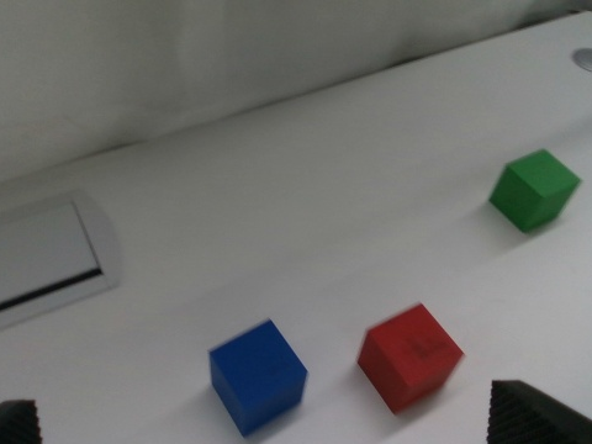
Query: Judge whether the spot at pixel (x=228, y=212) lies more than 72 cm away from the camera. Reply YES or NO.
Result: NO.
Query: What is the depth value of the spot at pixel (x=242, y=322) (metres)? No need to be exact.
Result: It's about 0.44 m away.
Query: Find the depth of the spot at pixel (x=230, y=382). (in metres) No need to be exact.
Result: 0.35 m or so.
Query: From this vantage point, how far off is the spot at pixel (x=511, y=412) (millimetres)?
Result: About 103 mm.
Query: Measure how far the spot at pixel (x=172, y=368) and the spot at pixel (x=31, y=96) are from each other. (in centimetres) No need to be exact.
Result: It comes to 25 cm.
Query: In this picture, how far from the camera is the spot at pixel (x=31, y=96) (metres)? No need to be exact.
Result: Around 0.47 m.
